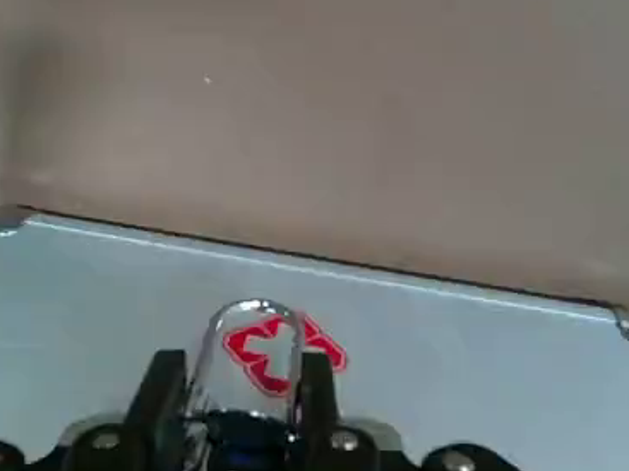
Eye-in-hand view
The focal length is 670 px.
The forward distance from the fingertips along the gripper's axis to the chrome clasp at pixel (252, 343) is 2.3 cm.
